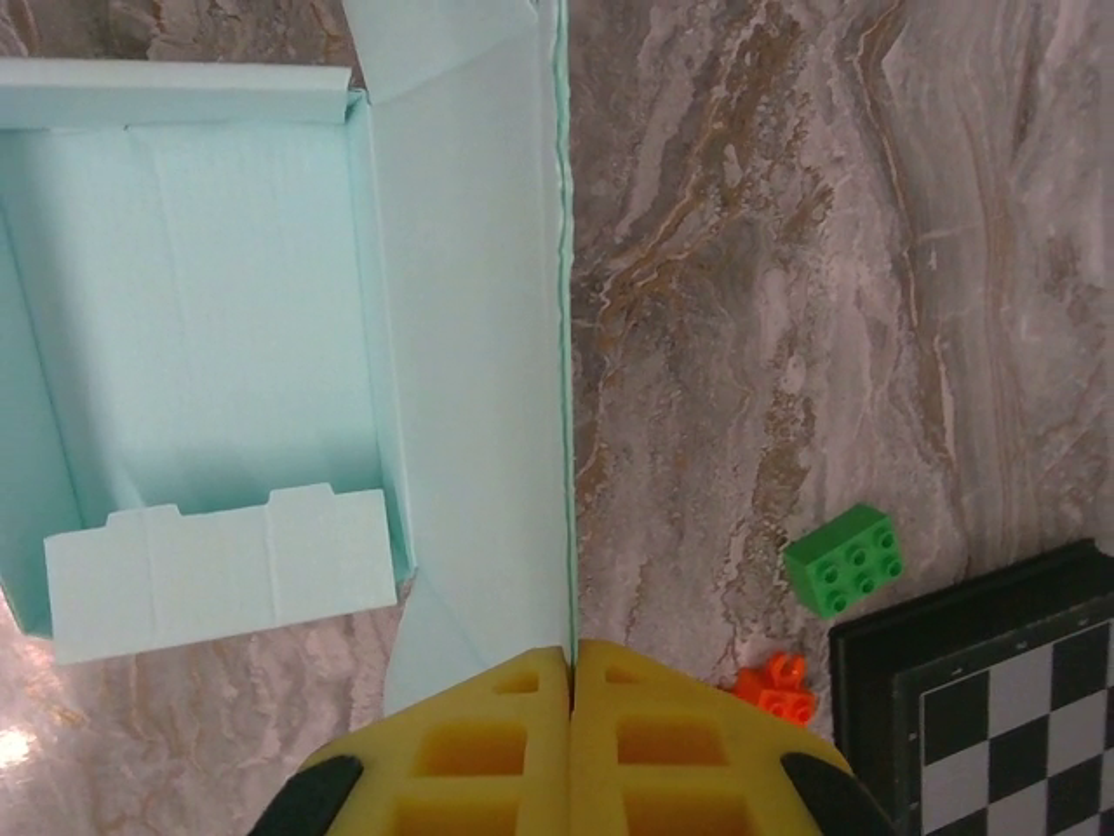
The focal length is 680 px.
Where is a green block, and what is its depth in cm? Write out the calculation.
Position in the image: (838, 565)
Edges: (796, 590), (893, 532)
Apparent size = sqrt((893 - 796)^2 + (590 - 532)^2) = 113 px
Actual size: about 5.1 cm
Depth = focal length * actual size / apparent size = 680 * 5.1 / 113 = 30.7 cm
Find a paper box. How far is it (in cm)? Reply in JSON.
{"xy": [284, 283], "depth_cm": 22.6}
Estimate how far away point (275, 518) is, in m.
0.214
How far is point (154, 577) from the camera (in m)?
0.202
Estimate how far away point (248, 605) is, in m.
0.209
